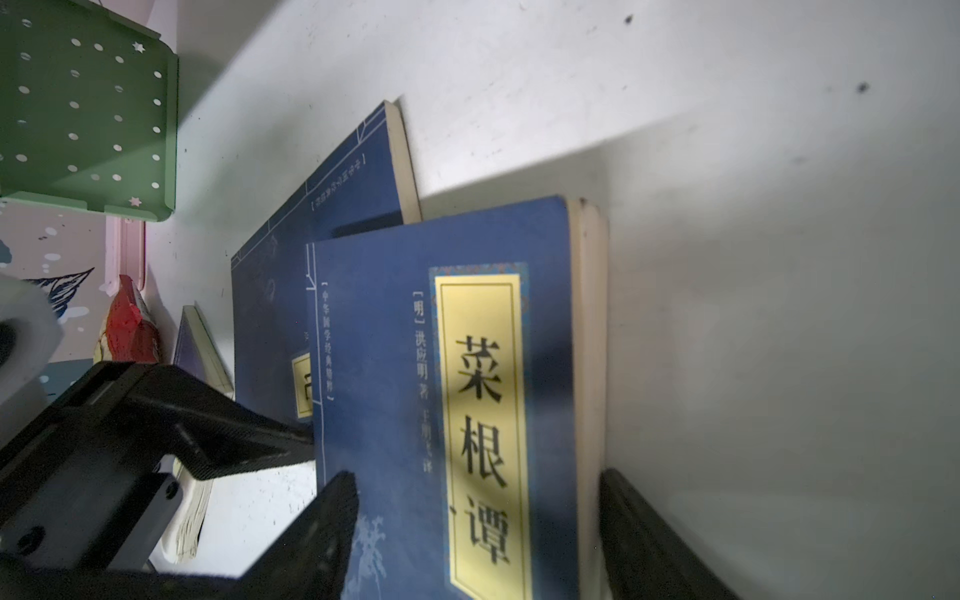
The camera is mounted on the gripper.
For the gripper to line up with the blue book located at 458,309, what vertical move in the gripper's own frame is needed? I need it in cm.
Aligning the fingers with the blue book located at 458,309, as seen in the wrist camera, takes a vertical move of 4.1 centimetres up.
Lateral offset, tool tip to the blue book located at 458,309? I need it in cm.
Measured sideways from the fingers, the position of the blue book located at 458,309 is 0.6 centimetres to the left.
In the direction the gripper is pointing, how far off is the blue book located at 458,309? I need it in cm.
In the gripper's forward direction, the gap from the tips to the blue book located at 458,309 measures 2.4 centimetres.
